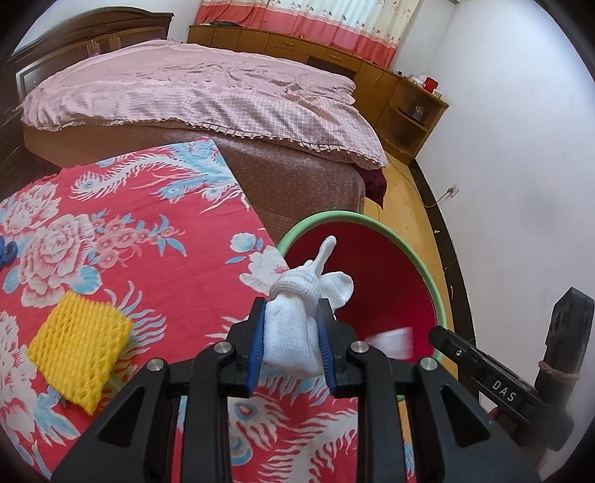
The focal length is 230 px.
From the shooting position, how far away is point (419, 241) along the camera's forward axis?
1.275 meters

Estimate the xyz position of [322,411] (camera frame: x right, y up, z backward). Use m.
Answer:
(0.021, -0.122, -0.135)

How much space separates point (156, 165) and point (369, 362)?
305 mm

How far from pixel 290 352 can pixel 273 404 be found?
2.86 inches

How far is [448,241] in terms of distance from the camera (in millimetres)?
1226

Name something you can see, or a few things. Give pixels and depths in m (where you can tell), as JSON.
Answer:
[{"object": "red floral tablecloth", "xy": [149, 230], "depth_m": 0.186}, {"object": "pink cover", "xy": [201, 89], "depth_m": 0.537}, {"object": "yellow foam net", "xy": [78, 346]}]

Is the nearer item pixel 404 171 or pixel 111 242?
pixel 111 242

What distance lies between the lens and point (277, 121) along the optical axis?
1.753 feet

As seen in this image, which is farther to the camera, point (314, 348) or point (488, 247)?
point (488, 247)

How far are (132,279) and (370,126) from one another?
68.2cm

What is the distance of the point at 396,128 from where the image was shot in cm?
204.2

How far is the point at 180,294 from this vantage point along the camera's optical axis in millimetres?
162

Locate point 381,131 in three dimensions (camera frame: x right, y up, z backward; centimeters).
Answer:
(94.3, 124.7, -213.9)

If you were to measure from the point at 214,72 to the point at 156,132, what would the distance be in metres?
0.592

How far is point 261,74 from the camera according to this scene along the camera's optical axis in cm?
85.6

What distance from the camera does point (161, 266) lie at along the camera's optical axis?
0.171 metres

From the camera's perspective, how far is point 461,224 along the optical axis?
1.143 metres

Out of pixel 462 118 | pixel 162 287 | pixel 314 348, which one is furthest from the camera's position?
pixel 462 118
